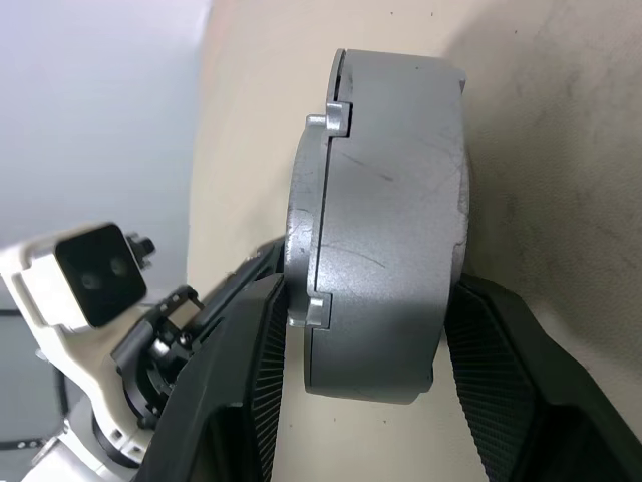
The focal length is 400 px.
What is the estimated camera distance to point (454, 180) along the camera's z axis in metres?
0.082

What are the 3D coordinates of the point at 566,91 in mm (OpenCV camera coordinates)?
(61, -36, 95)

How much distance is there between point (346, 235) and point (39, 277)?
0.446 ft

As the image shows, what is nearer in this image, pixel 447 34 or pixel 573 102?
pixel 573 102

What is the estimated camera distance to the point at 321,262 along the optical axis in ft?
0.277

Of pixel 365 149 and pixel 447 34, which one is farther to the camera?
pixel 447 34

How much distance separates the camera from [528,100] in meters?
0.105

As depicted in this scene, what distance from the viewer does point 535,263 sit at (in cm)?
9.8

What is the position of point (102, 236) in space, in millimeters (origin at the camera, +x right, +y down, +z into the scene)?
(-93, -2, 173)

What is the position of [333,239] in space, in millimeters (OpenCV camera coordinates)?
(4, 0, 84)

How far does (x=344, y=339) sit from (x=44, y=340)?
141mm

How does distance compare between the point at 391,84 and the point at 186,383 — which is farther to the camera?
the point at 391,84

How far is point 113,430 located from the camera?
0.559 ft

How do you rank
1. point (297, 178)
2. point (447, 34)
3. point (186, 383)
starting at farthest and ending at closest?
point (447, 34)
point (297, 178)
point (186, 383)

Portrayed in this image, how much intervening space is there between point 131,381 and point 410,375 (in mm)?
136

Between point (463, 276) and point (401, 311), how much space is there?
20mm

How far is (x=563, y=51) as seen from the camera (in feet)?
0.320

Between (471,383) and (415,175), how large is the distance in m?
0.045

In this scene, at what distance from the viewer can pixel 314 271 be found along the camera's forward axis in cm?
8.4

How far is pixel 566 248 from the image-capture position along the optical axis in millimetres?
91

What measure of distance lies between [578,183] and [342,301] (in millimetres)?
61

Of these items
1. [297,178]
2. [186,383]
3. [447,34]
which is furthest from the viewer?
[447,34]

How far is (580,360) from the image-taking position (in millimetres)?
86
